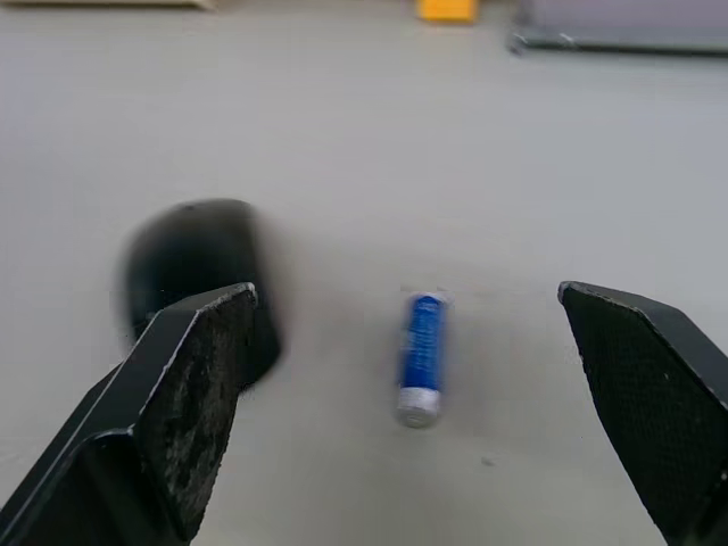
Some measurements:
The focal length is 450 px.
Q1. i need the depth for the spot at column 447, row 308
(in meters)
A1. Roughly 0.176 m.

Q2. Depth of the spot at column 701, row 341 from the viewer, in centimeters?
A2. About 6.7 cm.

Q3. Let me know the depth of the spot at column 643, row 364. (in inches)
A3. Close to 2.8 in.

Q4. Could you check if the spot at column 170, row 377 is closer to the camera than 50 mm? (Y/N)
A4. N

